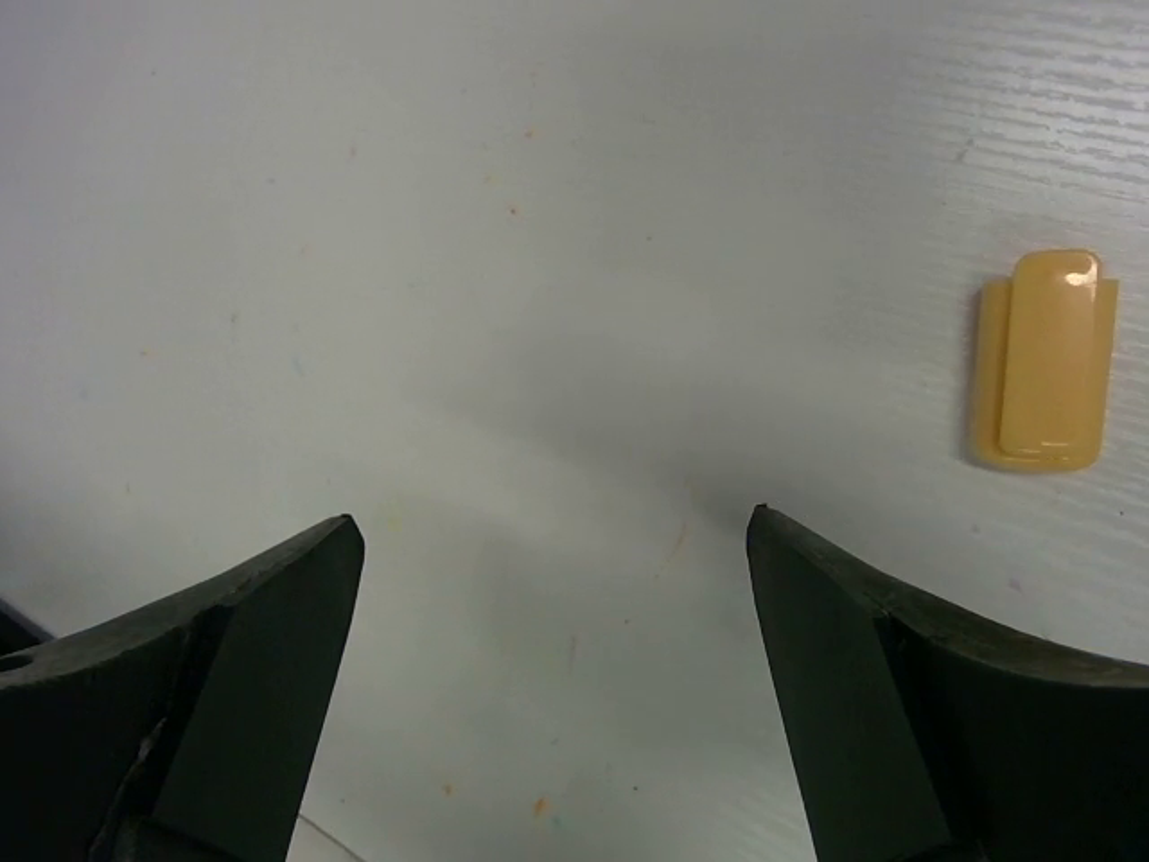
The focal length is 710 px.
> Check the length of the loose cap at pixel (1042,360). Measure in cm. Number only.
4.6
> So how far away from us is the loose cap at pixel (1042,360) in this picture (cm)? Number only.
14.3
